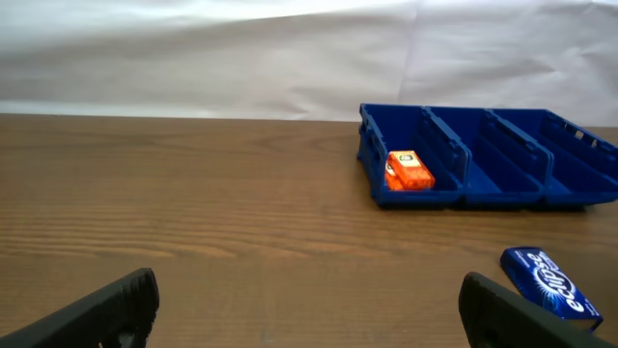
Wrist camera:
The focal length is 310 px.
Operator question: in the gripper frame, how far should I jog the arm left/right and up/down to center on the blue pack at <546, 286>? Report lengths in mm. The sideways and vertical offset from the gripper's axis to the blue pack at <546, 286> is 203 millimetres right and 132 millimetres down.
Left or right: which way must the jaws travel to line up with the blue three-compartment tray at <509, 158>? Hmm, right.
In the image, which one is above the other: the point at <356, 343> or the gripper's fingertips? In the image, the gripper's fingertips are above the point at <356, 343>.
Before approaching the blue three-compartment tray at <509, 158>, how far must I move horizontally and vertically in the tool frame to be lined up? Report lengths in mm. In the end effector's frame, pointing the fingers straight at the blue three-compartment tray at <509, 158> calls for a shift of 259 millimetres right and 93 millimetres down.
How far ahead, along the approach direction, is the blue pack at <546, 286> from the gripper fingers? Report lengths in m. About 0.140 metres.
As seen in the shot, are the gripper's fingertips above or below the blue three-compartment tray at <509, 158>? In the shot, the gripper's fingertips are below the blue three-compartment tray at <509, 158>.
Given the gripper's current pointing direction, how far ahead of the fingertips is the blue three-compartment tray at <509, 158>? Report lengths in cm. 33.3 centimetres.
